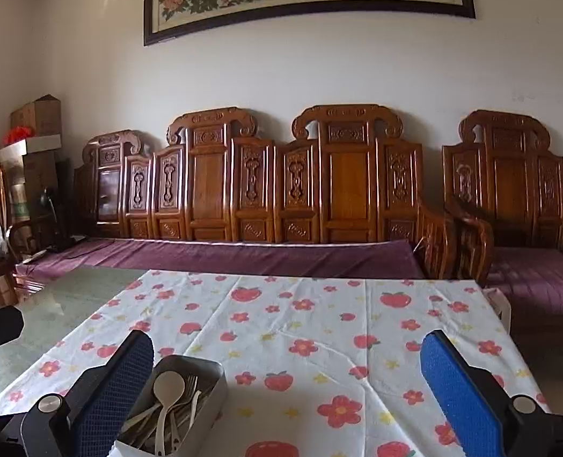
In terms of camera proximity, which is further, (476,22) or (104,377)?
(476,22)

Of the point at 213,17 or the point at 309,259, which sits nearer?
the point at 309,259

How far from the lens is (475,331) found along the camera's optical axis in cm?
60.0

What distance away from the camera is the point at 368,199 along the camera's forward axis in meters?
1.48

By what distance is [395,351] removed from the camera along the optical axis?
1.918 feet

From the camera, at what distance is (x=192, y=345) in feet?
2.11

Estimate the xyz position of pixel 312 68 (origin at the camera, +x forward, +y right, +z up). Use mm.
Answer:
(1489, 147, 786)

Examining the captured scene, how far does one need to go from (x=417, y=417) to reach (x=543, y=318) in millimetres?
747

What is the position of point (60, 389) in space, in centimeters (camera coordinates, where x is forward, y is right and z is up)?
(48.2, -43.3, -30.6)

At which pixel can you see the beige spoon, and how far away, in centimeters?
(168, 388), 48.0 centimeters

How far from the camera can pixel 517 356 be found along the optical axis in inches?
19.47

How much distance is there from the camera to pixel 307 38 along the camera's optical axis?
1.45 metres

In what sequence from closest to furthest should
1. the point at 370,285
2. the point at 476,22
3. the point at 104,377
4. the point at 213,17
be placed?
the point at 104,377, the point at 370,285, the point at 476,22, the point at 213,17

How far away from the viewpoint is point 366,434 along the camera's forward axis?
1.317 feet

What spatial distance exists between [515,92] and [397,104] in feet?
2.13

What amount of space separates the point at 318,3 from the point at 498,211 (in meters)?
1.33

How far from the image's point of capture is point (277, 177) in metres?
1.59

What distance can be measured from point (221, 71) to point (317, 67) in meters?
0.51
